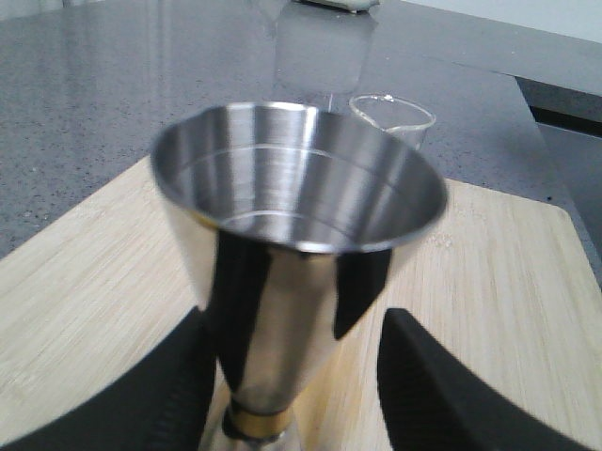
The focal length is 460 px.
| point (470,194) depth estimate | 0.33 m |
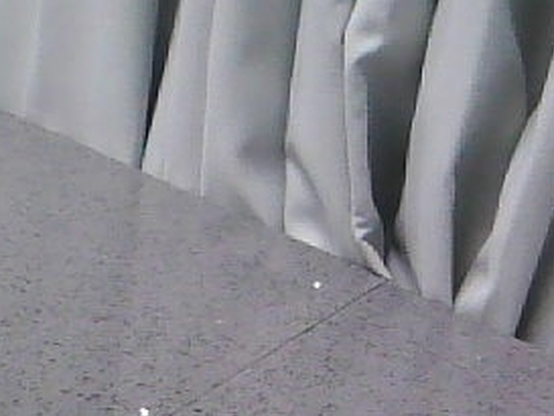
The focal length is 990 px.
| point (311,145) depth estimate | 0.62 m |
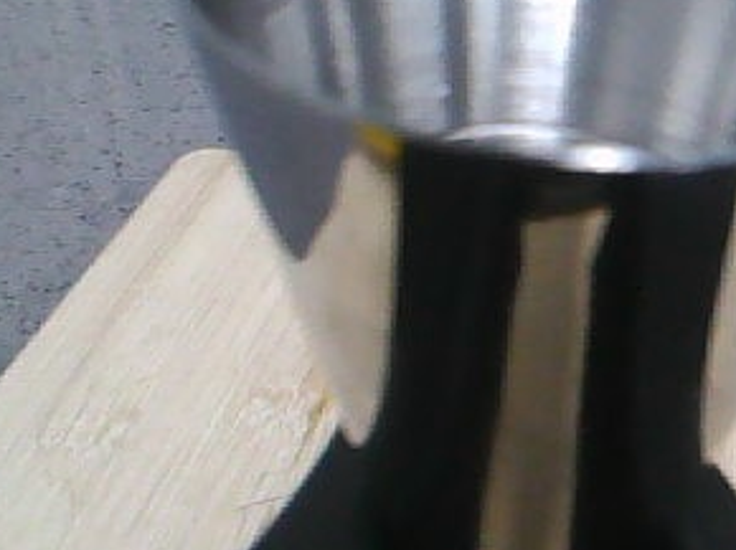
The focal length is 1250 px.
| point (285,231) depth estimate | 0.07 m |
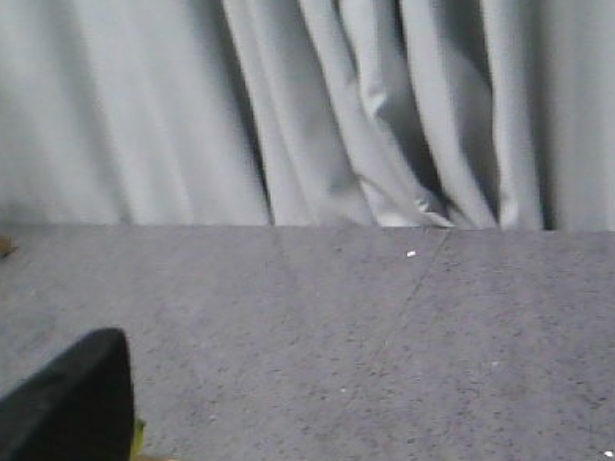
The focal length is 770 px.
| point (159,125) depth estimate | 0.82 m |
